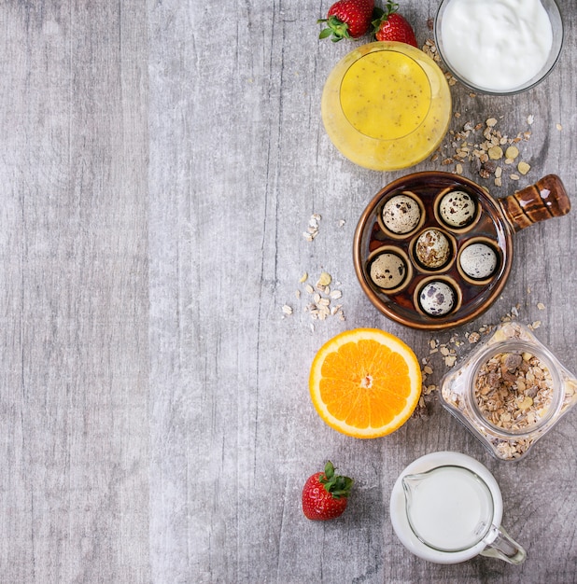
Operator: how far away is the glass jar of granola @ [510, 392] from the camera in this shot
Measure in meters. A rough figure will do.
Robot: Roughly 0.67 m.
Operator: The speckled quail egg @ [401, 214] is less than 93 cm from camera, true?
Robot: Yes
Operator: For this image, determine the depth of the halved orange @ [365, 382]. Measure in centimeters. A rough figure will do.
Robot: The halved orange @ [365, 382] sits about 66 cm away.
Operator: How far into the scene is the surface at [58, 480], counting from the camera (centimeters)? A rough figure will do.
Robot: 72 cm, roughly.
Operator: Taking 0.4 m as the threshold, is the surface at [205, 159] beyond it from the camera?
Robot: Yes
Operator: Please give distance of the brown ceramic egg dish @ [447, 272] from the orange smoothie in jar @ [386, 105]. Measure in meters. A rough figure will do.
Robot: Close to 0.12 m.
